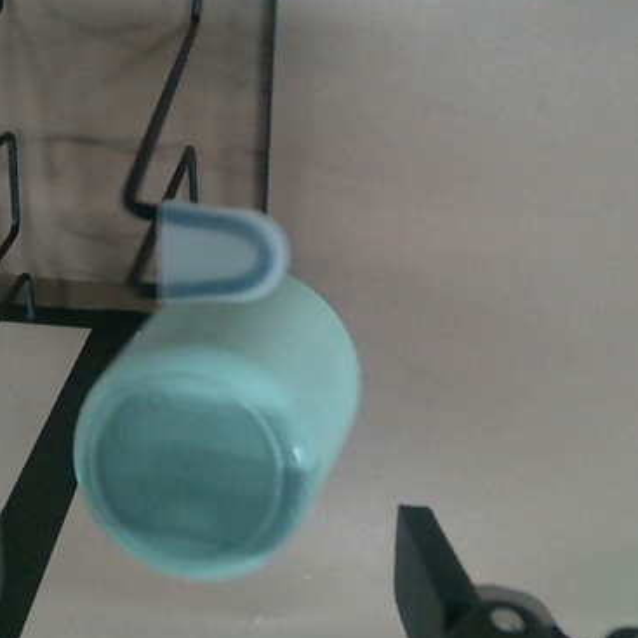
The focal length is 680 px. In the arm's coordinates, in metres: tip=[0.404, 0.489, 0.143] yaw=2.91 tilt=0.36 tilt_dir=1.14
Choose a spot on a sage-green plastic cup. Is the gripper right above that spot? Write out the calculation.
Sage-green plastic cup: pixel (212, 430)
Going straight down, the gripper lands at: (208, 496)
Offset right in the image: about 0.002 m
Offset up in the image: about 0.018 m
Image right, in the arm's axes = (cos(yaw), sin(yaw)) = (cos(2.91), sin(2.91)) = (-0.973, 0.230)
Image up, in the arm's axes = (-sin(yaw), cos(yaw)) = (-0.230, -0.973)
Move = offset right * image right + offset up * image up = 0.002 * (-0.973, 0.230) + 0.018 * (-0.230, -0.973) = (-0.006, -0.017) m
New position = tip + move = (0.404, 0.489) + (-0.006, -0.017) = (0.398, 0.472) m
Distance to move = sqrt((-0.006)^2 + (-0.017)^2) = 0.018 m
Lined up (within 0.02 m)? 0.018 < 0.02, so yes
